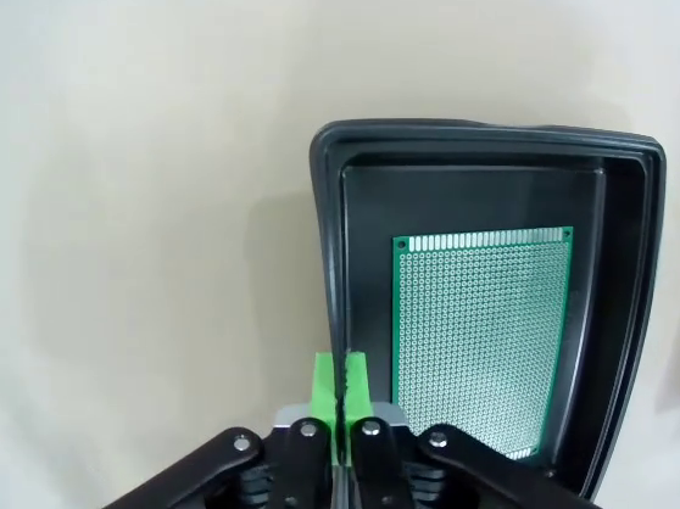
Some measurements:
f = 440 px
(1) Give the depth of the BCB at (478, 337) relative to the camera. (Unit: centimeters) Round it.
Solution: About 18cm.
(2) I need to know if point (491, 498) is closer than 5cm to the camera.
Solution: no
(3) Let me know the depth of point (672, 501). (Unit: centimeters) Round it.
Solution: It's roughly 24cm from the lens.
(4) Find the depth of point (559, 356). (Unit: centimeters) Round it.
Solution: Its depth is about 18cm.
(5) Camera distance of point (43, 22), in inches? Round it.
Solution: Somewhere near 5in.
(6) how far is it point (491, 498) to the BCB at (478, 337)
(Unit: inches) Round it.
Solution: Approximately 4in.
